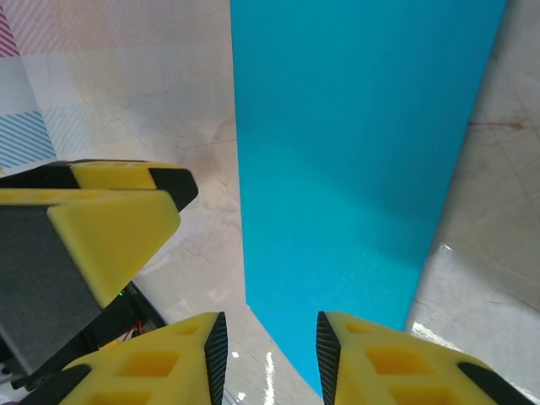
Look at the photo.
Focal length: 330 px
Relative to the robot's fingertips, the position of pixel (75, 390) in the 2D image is lower.
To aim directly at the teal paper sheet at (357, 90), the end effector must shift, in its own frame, up.
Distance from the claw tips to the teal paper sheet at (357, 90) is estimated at 0.075 m.
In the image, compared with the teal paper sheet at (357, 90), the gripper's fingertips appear lower.
